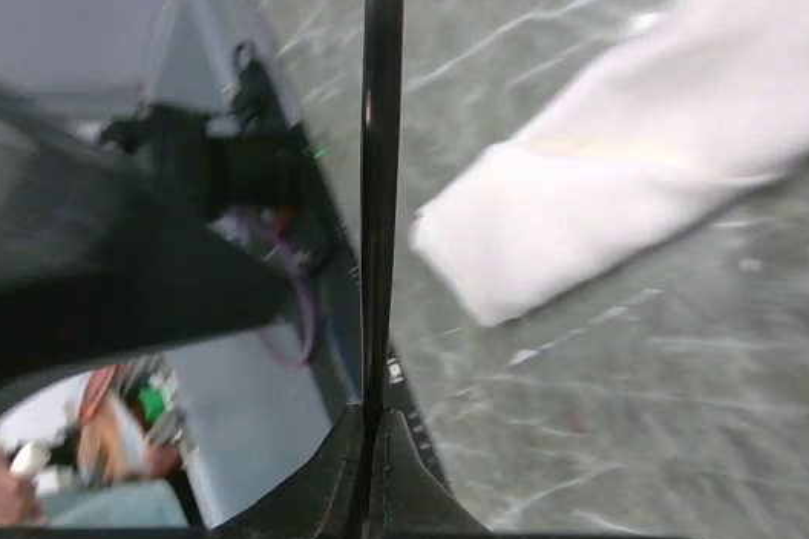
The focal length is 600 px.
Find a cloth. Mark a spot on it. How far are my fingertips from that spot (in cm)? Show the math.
Where the fingertips would meet: pixel (373, 423), depth ≈ 14.9 cm
Cloth: pixel (700, 111), depth ≈ 24.5 cm
Forward = object depth - fingertip depth = 24.5 - 14.9 = 9.6 cm
Right of the fingertips ≈ 13.1 cm
Down from the fingertips ≈ -11.6 cm
Straight-line distance = √(forward² + right² + down²) = √(9.6² + 13.1² + (-11.6)²) = 20.0 cm
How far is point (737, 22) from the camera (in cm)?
22.5
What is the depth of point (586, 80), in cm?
27.9
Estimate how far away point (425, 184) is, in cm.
40.9
